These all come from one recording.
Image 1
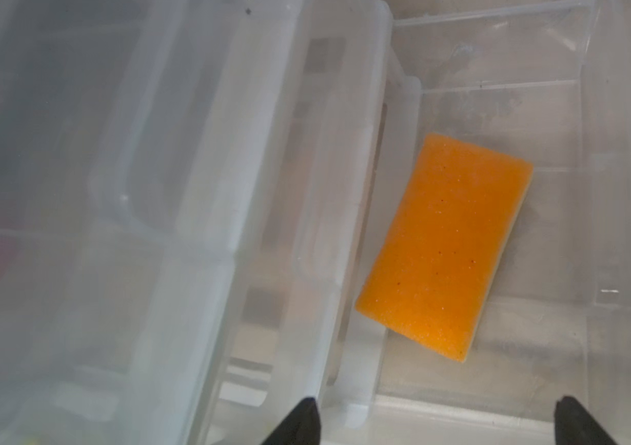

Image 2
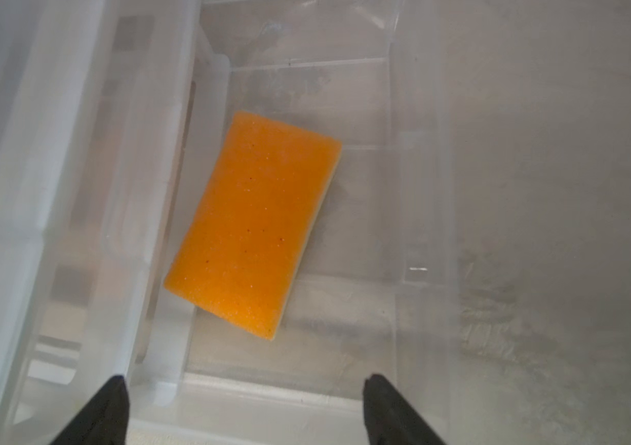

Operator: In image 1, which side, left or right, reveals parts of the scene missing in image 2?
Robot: Left
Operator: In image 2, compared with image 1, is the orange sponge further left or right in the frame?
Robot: Left
